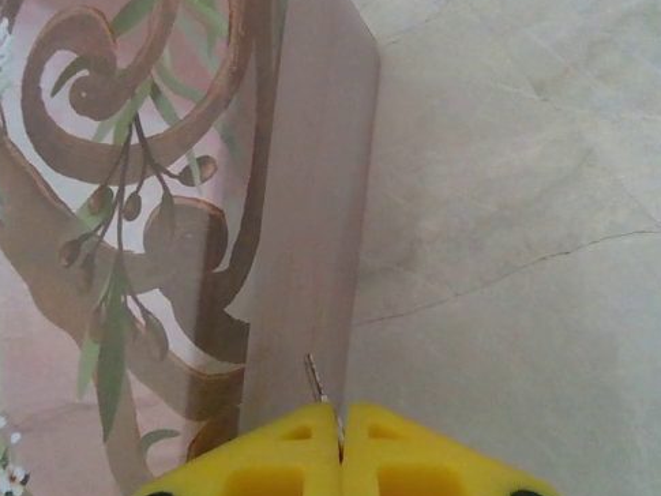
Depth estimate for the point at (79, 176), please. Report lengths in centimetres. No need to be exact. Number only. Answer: 8
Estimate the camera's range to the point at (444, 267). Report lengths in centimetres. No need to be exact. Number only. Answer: 15
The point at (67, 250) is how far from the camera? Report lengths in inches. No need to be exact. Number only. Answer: 3
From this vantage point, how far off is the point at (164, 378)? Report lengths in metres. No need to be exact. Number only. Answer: 0.08
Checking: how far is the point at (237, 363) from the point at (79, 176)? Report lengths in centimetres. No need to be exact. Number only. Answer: 4
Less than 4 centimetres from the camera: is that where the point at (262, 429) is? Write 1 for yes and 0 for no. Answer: 0
